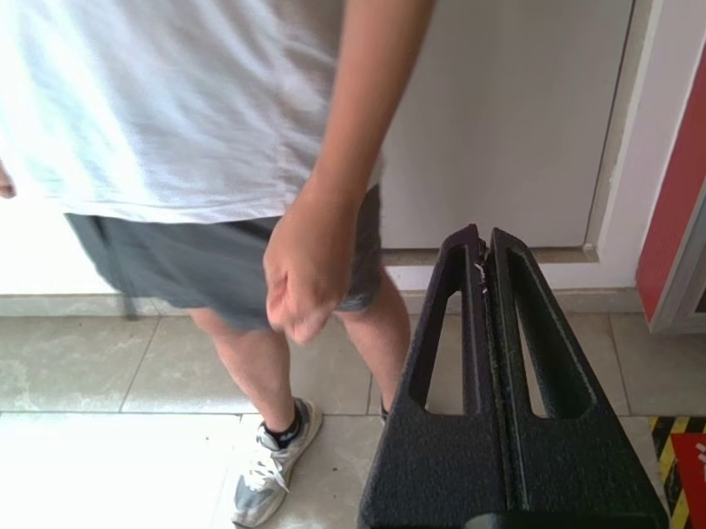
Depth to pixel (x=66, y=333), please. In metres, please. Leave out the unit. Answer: 1.61
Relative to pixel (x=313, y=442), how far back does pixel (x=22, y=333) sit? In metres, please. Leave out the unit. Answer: 0.35
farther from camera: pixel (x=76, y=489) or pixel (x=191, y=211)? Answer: pixel (x=76, y=489)
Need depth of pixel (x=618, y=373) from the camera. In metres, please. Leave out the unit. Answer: 1.27
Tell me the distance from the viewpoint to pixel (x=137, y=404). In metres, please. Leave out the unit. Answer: 1.43
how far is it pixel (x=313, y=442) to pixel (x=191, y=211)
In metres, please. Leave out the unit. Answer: 0.80
